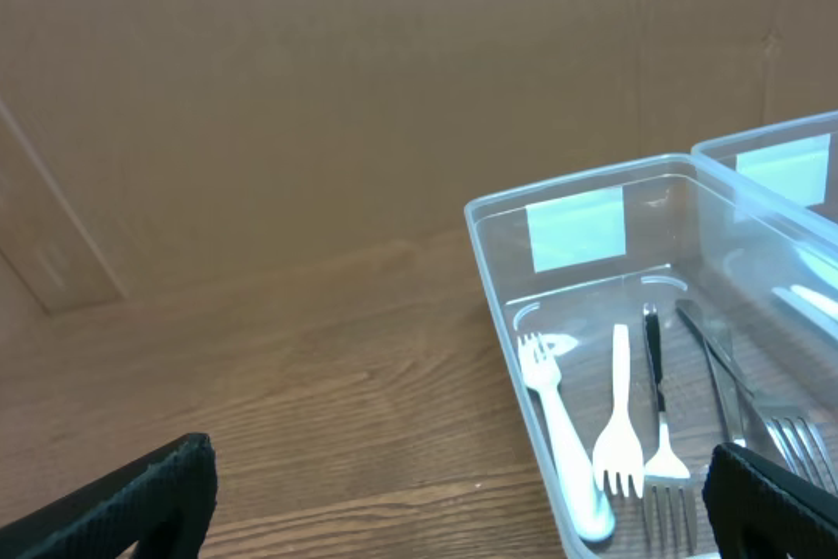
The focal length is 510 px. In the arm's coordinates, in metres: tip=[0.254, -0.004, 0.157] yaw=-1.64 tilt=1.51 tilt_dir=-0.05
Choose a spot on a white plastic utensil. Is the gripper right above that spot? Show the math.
White plastic utensil: at (619, 460)
Spot straight below the gripper: below the image
Error right in the image ≈ 0.056 m
Error up in the image ≈ 0.126 m
Image right, in the arm's axes = (cos(yaw), sin(yaw)) = (cos(-1.64), sin(-1.64)) = (-0.069, -0.998)
Image up, in the arm's axes = (-sin(yaw), cos(yaw)) = (0.998, -0.069)
Move = error right × image right + error up × image up = 0.056 × (-0.069, -0.998) + 0.126 × (0.998, -0.069) = (0.122, -0.065) m
Goal = tip + move = (0.254, -0.004) + (0.122, -0.065) = (0.376, -0.069) m
Distance to move = √(0.122² + (-0.065)²) = 0.138 m
Lined up (within 0.02 m)? 0.138 ≥ 0.02, so no
